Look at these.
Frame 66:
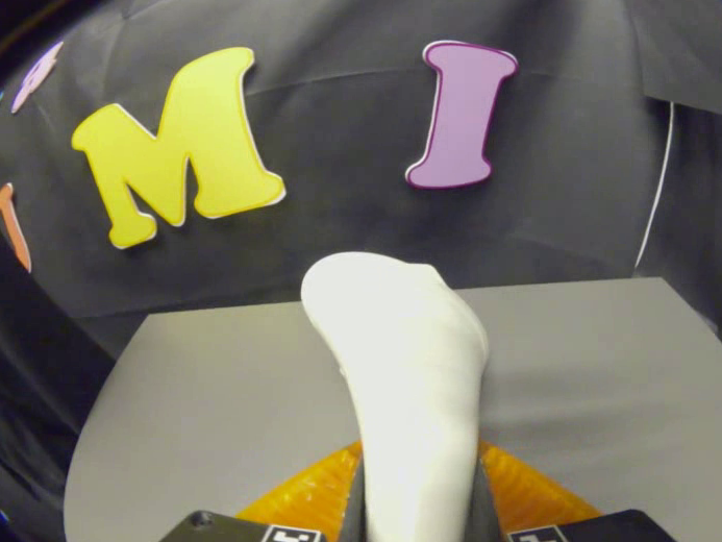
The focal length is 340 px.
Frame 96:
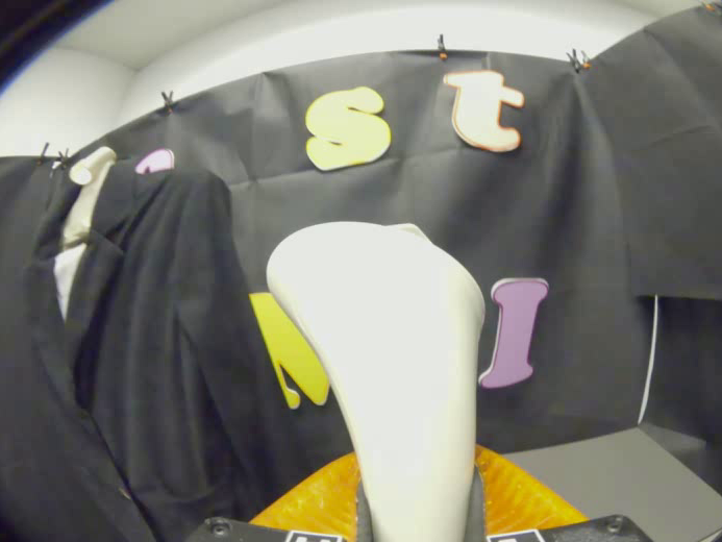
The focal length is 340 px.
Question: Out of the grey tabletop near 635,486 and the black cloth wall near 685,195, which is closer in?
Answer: grey tabletop

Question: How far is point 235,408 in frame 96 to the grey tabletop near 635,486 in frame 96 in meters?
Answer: 0.526

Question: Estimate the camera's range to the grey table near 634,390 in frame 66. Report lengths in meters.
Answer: 0.166

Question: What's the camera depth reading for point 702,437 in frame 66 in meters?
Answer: 0.112

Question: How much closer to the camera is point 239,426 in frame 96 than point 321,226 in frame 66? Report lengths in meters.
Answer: 0.220

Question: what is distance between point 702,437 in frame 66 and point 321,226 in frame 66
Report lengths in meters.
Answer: 0.544

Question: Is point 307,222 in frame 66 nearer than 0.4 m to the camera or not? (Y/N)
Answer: N

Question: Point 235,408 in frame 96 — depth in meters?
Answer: 0.311

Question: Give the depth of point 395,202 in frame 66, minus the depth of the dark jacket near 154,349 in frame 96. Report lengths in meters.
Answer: 0.228

